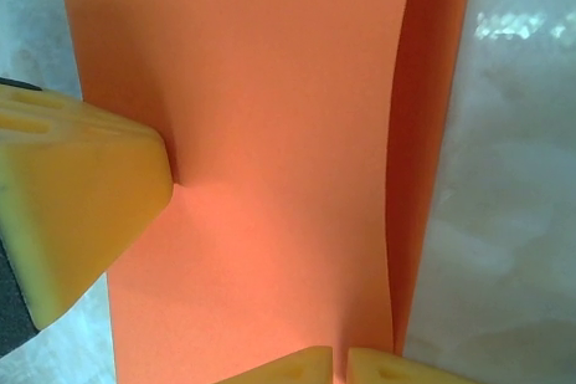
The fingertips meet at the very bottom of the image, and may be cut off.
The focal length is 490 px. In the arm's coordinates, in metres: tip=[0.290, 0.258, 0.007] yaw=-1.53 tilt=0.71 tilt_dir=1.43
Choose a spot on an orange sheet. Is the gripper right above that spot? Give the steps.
Orange sheet: at (236, 5)
Spot straight below the gripper: (346, 368)
Gap right in the picture ≈ -0.022 m
Gap up in the picture ≈ 0.066 m
Picture right, in the arm's axes = (cos(yaw), sin(yaw)) = (cos(-1.53), sin(-1.53)) = (0.041, -0.999)
Picture up, in the arm's axes = (-sin(yaw), cos(yaw)) = (0.999, 0.041)
Move = gap right × picture right + gap up × picture up = -0.022 × (0.041, -0.999) + 0.066 × (0.999, 0.041) = (0.065, 0.025) m
Target = tip + move = (0.290, 0.258) + (0.065, 0.025) = (0.355, 0.283) m
Distance to move = √(0.065² + 0.025²) = 0.070 m
Lined up (within 0.02 m)? 0.070 ≥ 0.02, so no
